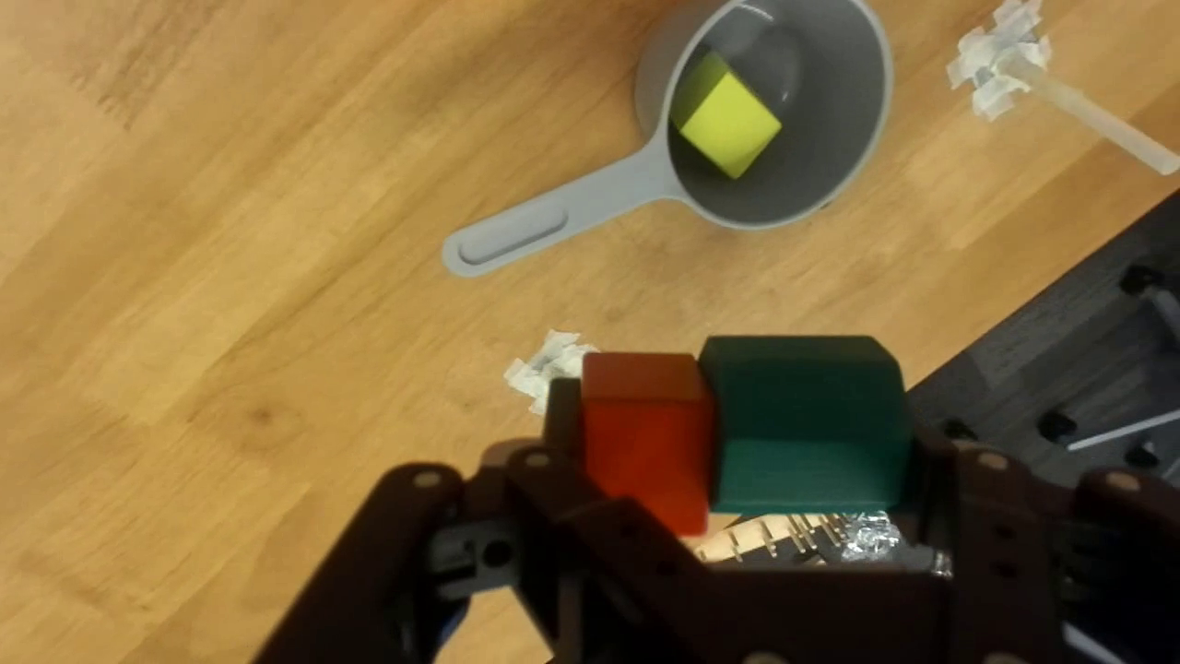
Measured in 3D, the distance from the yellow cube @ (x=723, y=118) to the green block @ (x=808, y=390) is 0.154 m.
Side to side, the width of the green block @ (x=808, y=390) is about 0.039 m.
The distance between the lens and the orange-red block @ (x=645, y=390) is 0.143 m.
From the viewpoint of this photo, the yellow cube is 0.261 m away.
